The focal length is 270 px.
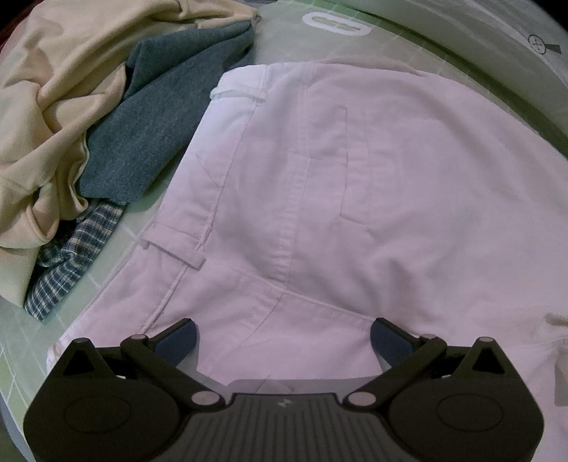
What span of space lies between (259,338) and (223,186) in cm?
8.9

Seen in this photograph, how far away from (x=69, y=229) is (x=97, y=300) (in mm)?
71

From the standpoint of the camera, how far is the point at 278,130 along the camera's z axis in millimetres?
156

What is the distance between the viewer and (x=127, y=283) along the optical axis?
0.138m

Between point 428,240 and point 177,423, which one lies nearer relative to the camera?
point 177,423

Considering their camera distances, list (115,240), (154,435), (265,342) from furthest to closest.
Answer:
(115,240), (265,342), (154,435)

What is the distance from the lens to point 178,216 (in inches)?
5.81

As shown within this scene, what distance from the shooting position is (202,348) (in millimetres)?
129

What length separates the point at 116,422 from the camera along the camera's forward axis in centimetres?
4.2

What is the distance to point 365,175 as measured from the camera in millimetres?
149

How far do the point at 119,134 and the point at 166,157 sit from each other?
1.64 inches

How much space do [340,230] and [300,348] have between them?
66 millimetres

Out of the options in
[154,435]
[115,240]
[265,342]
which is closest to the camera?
[154,435]

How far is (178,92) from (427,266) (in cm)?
20.4

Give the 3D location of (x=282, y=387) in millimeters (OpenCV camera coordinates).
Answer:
(-3, 68, 123)

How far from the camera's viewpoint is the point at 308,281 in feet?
0.451

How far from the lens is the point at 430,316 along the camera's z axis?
128 mm

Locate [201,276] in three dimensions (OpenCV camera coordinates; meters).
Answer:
(-0.048, 0.012, 0.139)

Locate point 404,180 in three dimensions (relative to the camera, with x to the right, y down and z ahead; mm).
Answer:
(72, -46, 148)

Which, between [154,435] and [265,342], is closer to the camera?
[154,435]

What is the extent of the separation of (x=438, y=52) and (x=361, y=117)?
0.943 ft

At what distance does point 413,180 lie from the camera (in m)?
0.148

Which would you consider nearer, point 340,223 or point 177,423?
point 177,423
